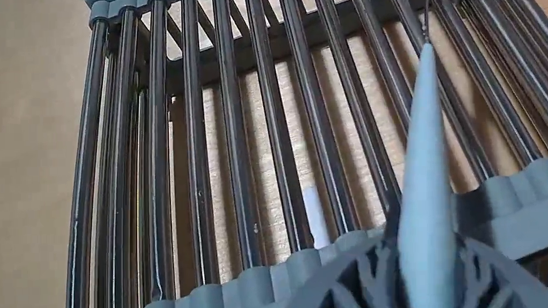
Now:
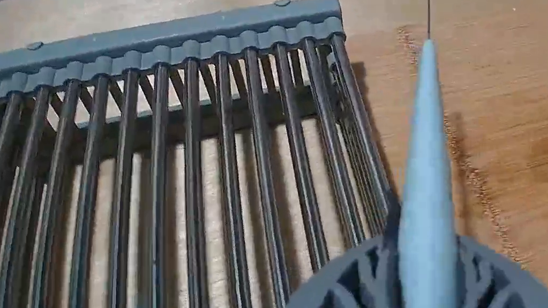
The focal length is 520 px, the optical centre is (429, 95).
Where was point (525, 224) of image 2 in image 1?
out of view
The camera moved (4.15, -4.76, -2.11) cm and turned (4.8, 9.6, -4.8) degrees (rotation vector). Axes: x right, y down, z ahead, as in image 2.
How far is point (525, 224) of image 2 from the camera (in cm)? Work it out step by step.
Same point in image 1: out of view, so can't triangulate
Estimated depth ≈ 30.0 cm
